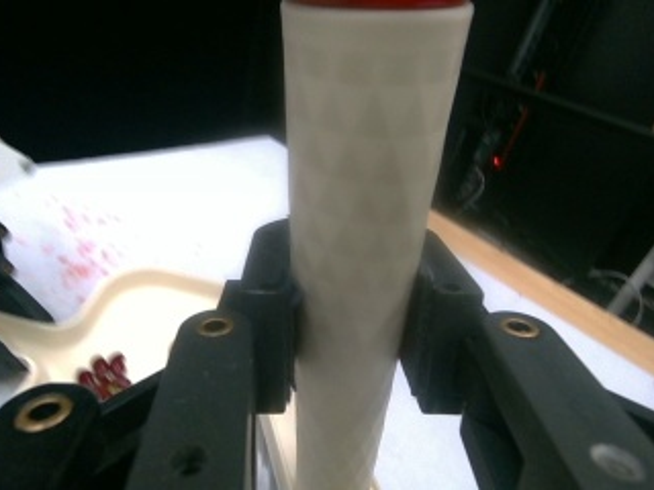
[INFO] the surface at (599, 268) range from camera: 166.1 centimetres
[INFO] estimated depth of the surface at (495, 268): 49.9 centimetres
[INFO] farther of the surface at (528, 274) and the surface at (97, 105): The surface at (97, 105)
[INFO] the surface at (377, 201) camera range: 6.9 centimetres
